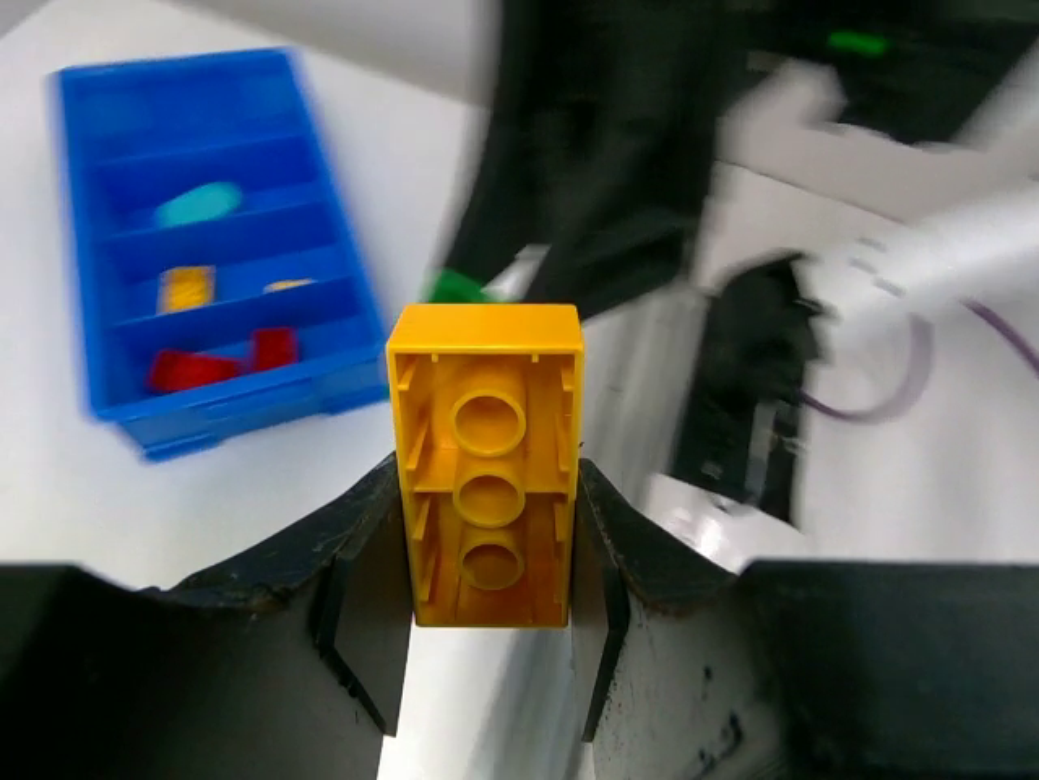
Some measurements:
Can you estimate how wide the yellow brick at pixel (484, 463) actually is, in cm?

I'd say 3.2 cm.

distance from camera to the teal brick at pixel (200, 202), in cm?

About 54.3 cm from the camera.

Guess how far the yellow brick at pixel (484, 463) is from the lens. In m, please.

It's roughly 0.117 m from the lens.

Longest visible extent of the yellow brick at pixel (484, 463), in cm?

I'd say 6.7 cm.

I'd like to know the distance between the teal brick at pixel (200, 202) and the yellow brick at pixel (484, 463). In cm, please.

roughly 53.4 cm

